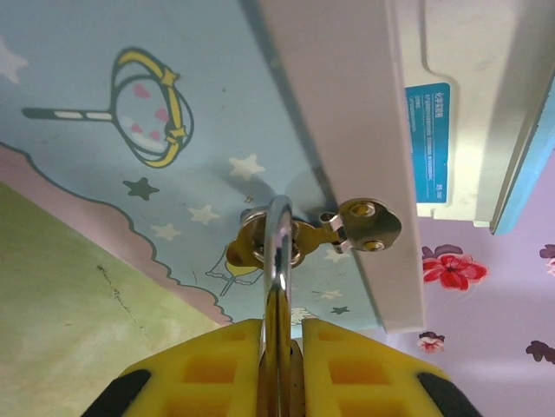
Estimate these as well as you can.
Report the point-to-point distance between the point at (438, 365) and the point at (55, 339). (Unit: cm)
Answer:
About 65.9 cm apart.
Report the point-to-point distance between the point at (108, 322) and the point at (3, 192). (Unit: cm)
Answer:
About 5.3 cm apart.
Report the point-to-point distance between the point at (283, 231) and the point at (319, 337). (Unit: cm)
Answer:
About 2.7 cm apart.
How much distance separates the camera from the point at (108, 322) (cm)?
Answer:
Somewhere near 11.6 cm.
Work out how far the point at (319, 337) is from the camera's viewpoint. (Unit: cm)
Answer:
7.8 cm or so.
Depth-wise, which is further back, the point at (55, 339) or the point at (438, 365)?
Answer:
The point at (438, 365) is deeper.
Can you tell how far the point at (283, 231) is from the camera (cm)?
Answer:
About 7.2 cm.
